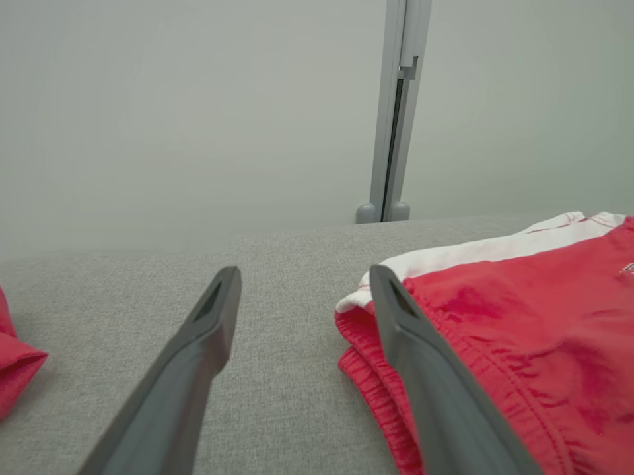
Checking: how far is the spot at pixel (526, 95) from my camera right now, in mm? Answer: Depth: 598 mm.
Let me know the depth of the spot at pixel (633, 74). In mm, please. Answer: It's 599 mm away.
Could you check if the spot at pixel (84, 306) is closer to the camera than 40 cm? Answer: yes
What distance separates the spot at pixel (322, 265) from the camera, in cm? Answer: It's roughly 26.9 cm from the lens.
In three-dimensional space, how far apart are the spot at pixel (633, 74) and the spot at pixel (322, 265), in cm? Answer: About 75.6 cm apart.
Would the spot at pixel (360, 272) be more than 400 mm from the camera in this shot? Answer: no
